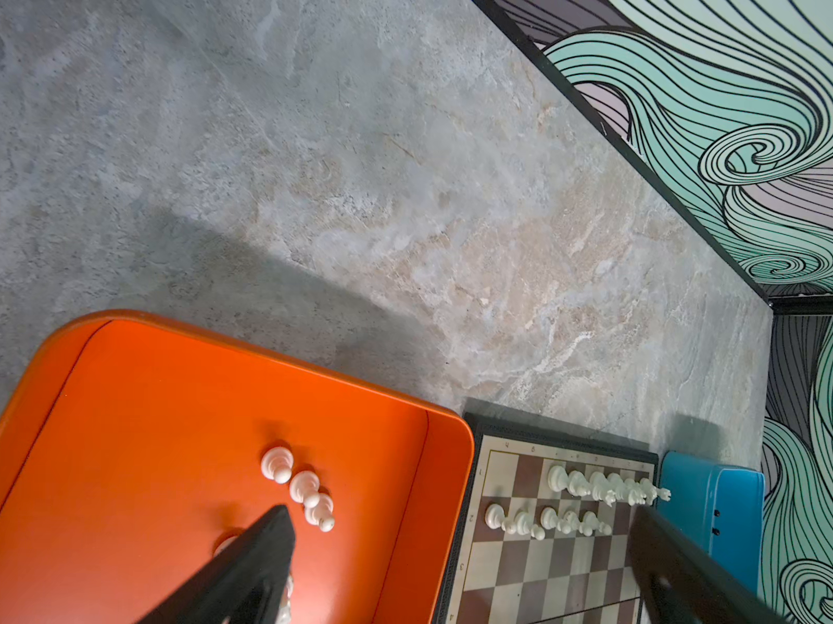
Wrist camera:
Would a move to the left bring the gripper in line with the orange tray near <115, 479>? yep
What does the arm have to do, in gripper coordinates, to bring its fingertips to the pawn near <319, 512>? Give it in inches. left by 3.0 inches / down by 3.6 inches / forward by 2.8 inches
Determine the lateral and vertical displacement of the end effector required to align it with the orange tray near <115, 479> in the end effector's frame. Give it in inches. left by 6.1 inches / down by 1.7 inches
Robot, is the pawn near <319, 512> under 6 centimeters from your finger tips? nope
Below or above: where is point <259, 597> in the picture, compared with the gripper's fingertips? below
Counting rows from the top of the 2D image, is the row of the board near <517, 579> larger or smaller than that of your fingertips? larger
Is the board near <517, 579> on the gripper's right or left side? right
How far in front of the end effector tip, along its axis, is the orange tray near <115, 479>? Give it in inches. 2.1 inches
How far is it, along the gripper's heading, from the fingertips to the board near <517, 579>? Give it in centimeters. 10.4 centimeters
